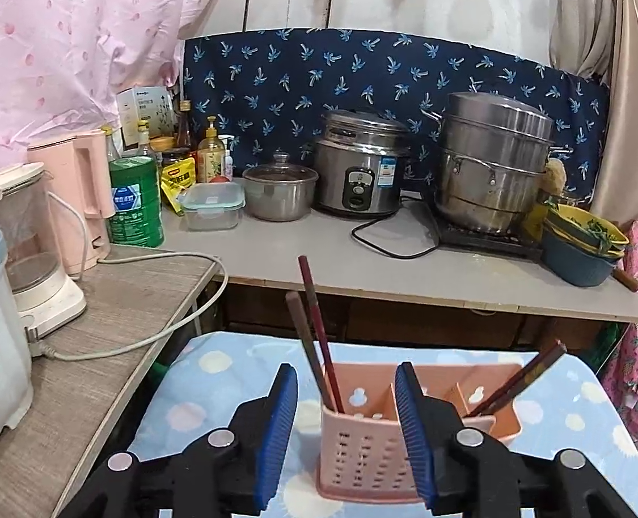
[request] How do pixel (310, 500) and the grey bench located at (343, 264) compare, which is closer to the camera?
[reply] pixel (310, 500)
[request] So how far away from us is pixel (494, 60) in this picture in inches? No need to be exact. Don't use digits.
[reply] thirty-four inches
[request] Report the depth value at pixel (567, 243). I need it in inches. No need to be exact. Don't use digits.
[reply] twenty-six inches
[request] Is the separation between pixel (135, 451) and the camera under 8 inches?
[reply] no
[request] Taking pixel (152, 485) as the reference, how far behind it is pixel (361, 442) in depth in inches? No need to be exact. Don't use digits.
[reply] seven inches
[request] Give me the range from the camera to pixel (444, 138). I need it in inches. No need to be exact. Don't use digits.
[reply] thirty inches
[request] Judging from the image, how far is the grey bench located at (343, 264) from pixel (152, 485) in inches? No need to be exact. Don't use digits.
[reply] twenty-five inches
